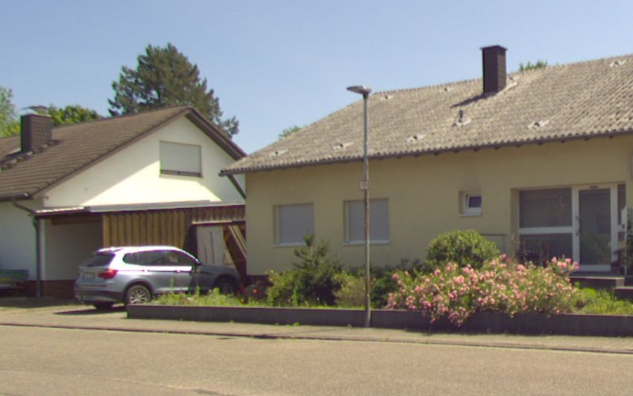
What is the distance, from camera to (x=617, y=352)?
11791 millimetres

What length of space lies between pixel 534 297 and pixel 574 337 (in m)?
1.05

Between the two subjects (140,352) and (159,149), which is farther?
(159,149)

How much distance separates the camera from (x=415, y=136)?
71.6ft

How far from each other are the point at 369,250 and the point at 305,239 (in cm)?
246

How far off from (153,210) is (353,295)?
14265 mm

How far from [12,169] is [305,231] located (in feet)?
48.1

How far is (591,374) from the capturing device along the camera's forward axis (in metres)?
9.82

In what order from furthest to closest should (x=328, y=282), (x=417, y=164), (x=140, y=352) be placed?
(x=417, y=164) → (x=328, y=282) → (x=140, y=352)

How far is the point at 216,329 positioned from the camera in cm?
1806

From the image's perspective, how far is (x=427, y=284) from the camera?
15.7m

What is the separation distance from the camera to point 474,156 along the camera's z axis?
59.6 ft

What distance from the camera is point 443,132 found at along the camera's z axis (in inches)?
839

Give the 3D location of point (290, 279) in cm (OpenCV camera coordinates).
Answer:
(-68, 226, 2242)

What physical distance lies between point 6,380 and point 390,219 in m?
11.3

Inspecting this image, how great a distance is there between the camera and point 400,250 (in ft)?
67.1

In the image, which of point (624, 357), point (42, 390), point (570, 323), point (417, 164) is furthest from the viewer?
point (417, 164)

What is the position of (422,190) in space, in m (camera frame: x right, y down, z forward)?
(2.78, -0.20, 20.07)

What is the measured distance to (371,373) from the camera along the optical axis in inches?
412

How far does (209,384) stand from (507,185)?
10.5 meters

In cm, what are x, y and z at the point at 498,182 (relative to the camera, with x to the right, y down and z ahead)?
(447, -39, 1849)

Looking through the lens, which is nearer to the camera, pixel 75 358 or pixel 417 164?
pixel 75 358
